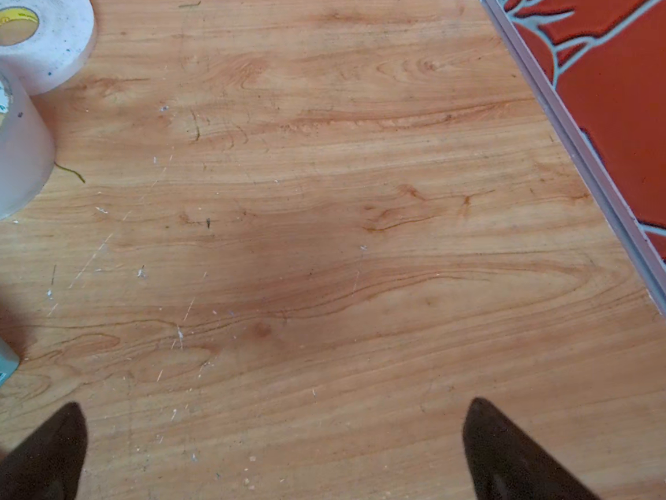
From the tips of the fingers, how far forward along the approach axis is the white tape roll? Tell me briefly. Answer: Approx. 27.4 cm.
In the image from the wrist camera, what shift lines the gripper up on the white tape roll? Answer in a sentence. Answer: The offset is 21.9 cm to the left and 6.4 cm up.
